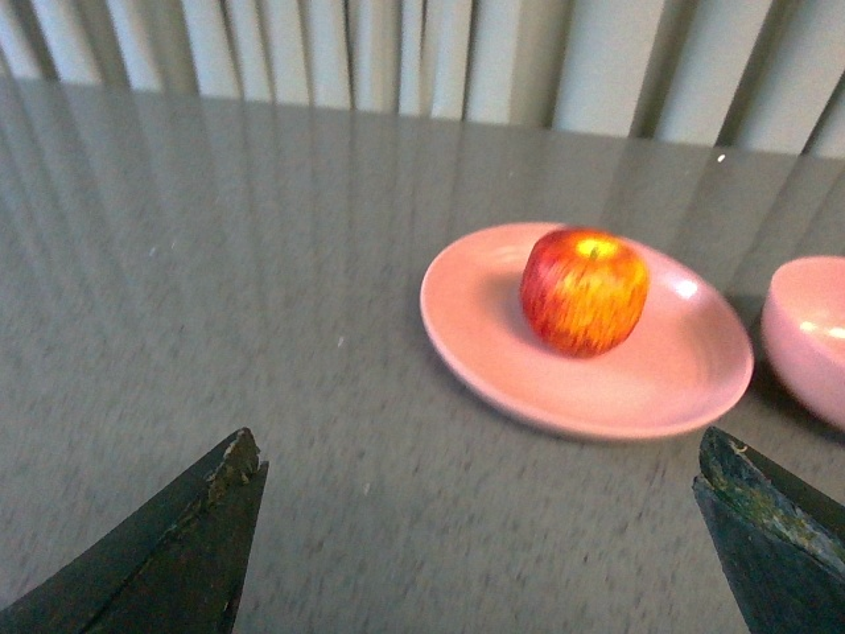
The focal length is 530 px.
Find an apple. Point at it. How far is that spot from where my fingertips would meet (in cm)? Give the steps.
Where the fingertips would meet: at (468, 435), depth ≈ 10.2 cm
Apple: at (585, 289), depth ≈ 27.5 cm
Forward = object depth - fingertip depth = 27.5 - 10.2 = 17.3 cm
Right of the fingertips ≈ 7.6 cm
Down from the fingertips ≈ -3.9 cm
Straight-line distance = √(forward² + right² + down²) = √(17.3² + 7.6² + (-3.9)²) = 19.3 cm
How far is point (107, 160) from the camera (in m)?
0.51
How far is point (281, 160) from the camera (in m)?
0.53
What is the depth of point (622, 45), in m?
0.58
